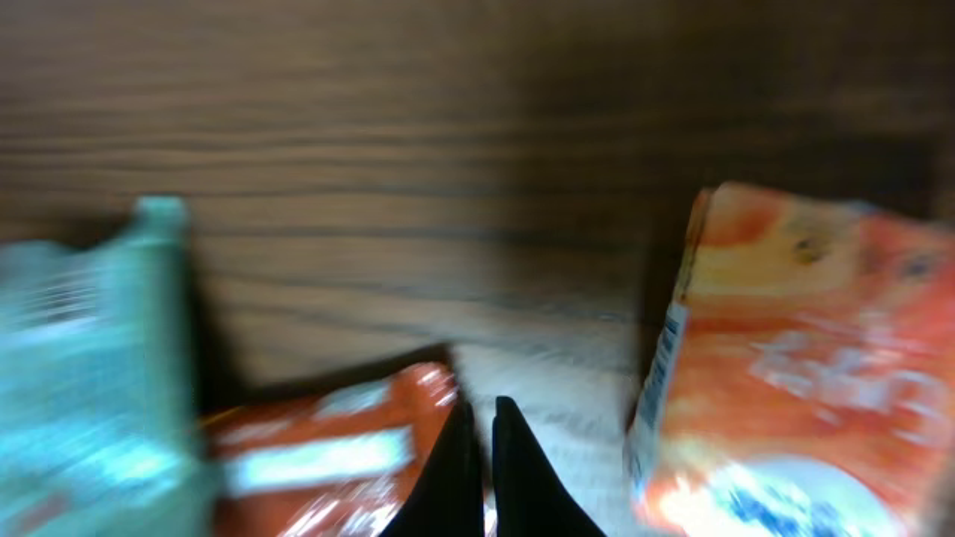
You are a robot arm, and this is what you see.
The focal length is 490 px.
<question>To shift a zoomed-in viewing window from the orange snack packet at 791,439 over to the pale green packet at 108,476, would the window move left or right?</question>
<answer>Left.</answer>
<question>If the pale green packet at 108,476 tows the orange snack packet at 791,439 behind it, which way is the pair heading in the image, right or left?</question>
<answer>Left.</answer>
